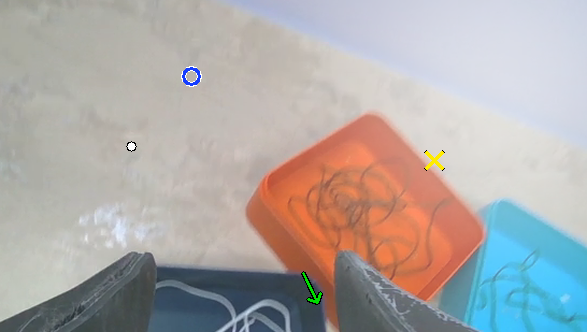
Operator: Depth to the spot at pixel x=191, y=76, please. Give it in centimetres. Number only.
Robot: 53.5
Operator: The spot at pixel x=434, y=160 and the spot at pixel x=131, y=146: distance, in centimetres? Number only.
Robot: 37.0
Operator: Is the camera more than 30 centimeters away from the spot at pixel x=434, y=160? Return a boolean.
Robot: True
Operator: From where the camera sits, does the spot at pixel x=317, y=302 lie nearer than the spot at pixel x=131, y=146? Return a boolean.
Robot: True
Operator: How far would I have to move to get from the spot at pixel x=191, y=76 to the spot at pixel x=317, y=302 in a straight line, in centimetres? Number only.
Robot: 29.6
